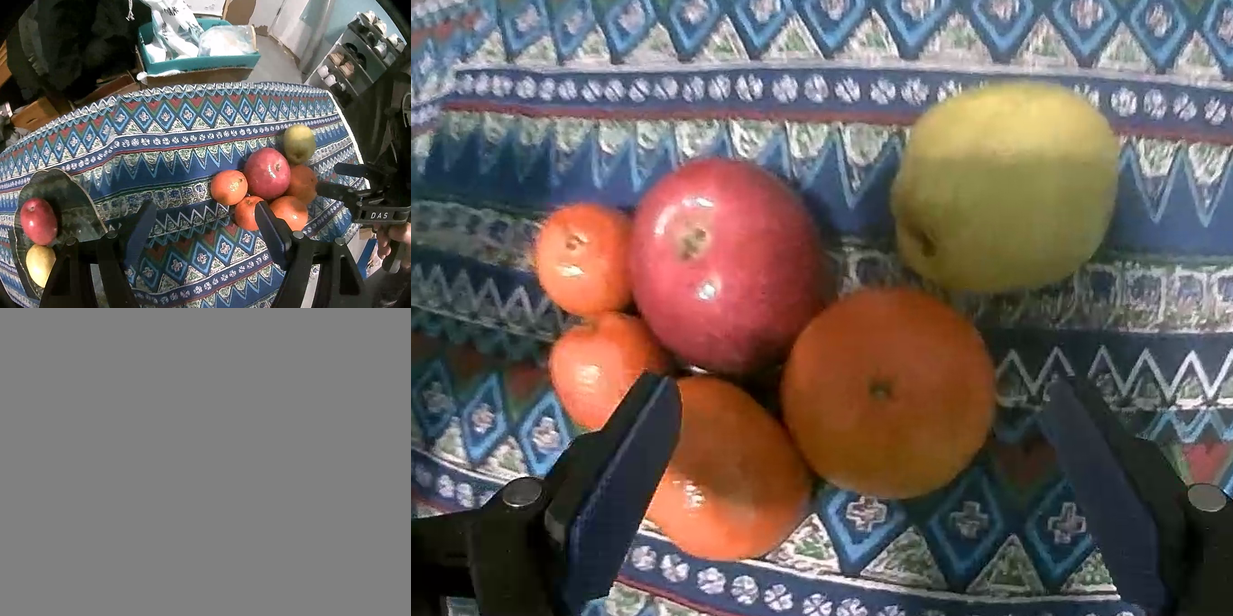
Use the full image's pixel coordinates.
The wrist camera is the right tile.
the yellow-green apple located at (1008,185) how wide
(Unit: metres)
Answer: roughly 0.071 m
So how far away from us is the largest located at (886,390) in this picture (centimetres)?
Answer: roughly 14.8 cm
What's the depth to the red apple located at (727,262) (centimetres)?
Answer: roughly 16.4 cm
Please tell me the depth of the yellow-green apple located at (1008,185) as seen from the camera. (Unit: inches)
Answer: roughly 6.0 in
